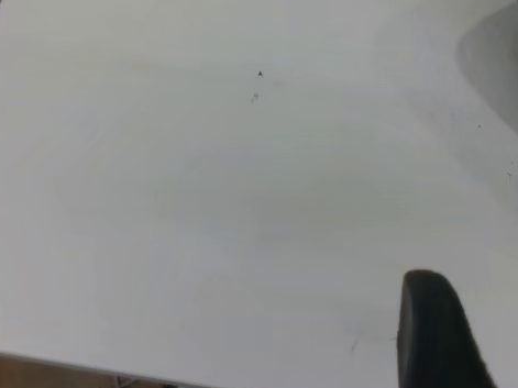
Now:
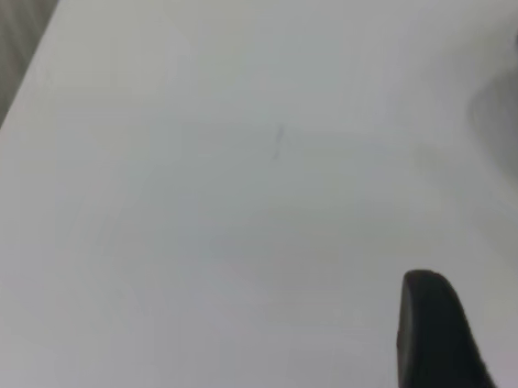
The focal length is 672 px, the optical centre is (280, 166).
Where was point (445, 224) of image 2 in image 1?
[432, 169]
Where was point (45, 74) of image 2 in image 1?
[17, 17]
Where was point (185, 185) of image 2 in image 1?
[166, 132]
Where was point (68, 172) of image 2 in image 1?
[44, 119]
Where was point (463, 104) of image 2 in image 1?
[451, 47]
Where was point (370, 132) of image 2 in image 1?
[355, 76]
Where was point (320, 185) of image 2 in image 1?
[305, 131]
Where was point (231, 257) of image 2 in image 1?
[214, 205]
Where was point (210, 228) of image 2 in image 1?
[193, 175]
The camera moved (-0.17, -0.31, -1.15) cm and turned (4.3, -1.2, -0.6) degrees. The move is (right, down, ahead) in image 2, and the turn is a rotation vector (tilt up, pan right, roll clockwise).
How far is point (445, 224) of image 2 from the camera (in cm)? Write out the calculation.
In image 1: (432, 169)
Lens distortion: small
With the camera's turn undone = (432, 169) rotated by (-4.3, 1.2, 0.6) degrees = (447, 221)
Disparity in y = 221 - 224 = -3 px, too small to triangulate
Depth ≈ 49.4 cm
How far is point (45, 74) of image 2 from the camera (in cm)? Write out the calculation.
In image 1: (17, 17)
Lens distortion: small
With the camera's turn undone = (17, 17) rotated by (-4.3, 1.2, 0.6) degrees = (38, 67)
Disparity in x = 38 - 45 = -7 px, too small to triangulate
Depth ≈ 56.8 cm
